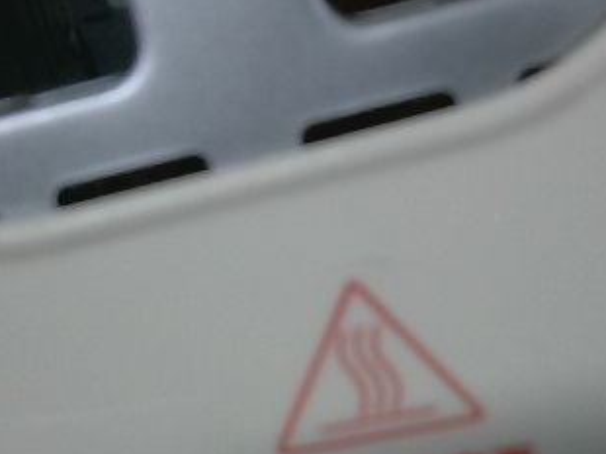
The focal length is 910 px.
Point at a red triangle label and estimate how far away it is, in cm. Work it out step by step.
Pixel: (374, 384)
Endpoints: (355, 283), (383, 439)
Span in the image = √((383 - 355)² + (439 - 283)²) = 158 px
True span ≈ 1.4 cm
Distance = focal length · true span / span in the image = 910 · 1.4 / 158 = 8.1 cm
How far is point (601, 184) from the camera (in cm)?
7.6
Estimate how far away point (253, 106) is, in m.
0.077
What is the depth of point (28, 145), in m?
0.077
